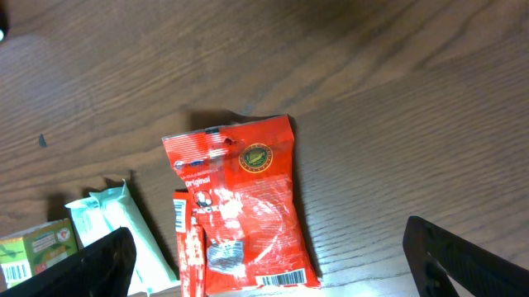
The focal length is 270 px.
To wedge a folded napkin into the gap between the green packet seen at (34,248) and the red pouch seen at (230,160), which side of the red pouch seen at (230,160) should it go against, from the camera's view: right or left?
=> left
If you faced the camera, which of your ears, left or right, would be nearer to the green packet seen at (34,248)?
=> right
